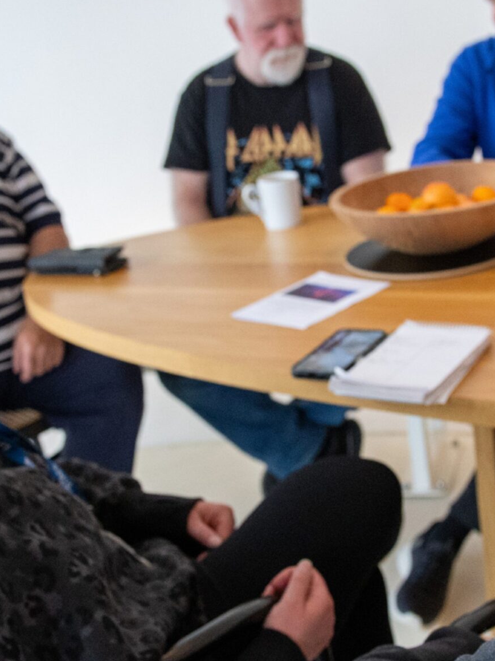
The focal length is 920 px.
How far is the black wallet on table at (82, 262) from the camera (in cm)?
209.6
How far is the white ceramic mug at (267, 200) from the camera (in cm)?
225.4
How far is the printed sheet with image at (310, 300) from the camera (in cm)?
161.4
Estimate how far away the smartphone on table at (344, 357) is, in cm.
132.6
